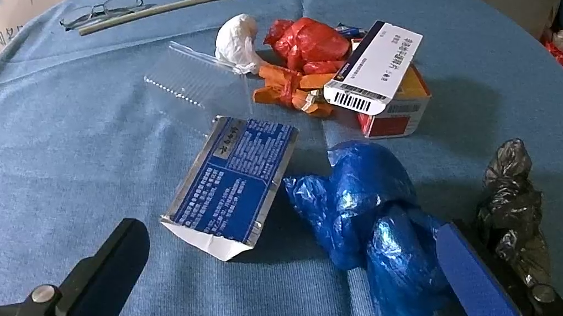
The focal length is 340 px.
how wide would u say the red plastic bag located at (305, 40) is
Tell me briefly. -> Around 4.4 cm, I'd say.
Find the distance between the red plastic bag located at (305, 40) and the camera. Tell me briefly. -> Looks like 31.2 cm.
Can you measure the red plastic bag located at (305, 40) to the small carton located at (403, 112)? Tell me briefly. -> Close to 11.2 cm.
